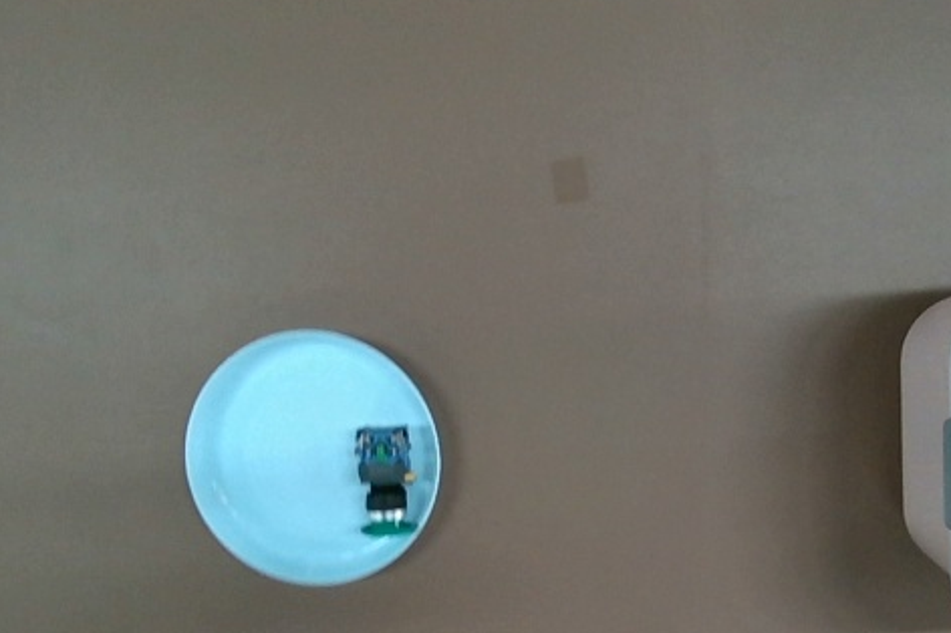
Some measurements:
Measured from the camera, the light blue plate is 576 mm away.
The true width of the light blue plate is 185 mm.
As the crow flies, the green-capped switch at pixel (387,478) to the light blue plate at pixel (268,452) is 98 mm.
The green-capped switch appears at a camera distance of 552 mm.
